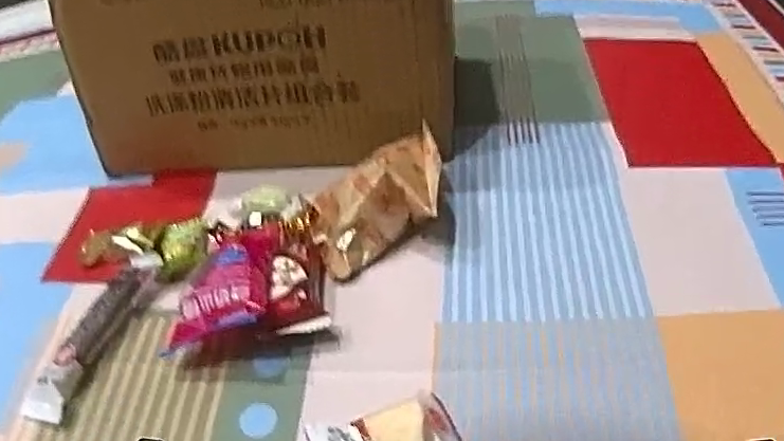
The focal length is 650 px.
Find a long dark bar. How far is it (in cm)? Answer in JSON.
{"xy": [93, 336], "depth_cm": 28.5}
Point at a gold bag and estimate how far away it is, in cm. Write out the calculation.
Position in the image: (384, 199)
Endpoints: (352, 167), (403, 239)
Size in pixels = √((403 - 352)² + (239 - 167)²) = 88 px
True size ≈ 4.5 cm
Depth = focal length · true size / size in pixels = 650 · 4.5 / 88 = 33.2 cm
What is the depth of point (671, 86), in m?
0.45
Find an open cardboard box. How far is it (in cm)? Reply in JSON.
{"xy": [257, 51], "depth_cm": 33.3}
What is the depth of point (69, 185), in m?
0.40
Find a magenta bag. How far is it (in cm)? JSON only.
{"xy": [247, 299], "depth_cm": 27.5}
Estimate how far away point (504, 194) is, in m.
0.37
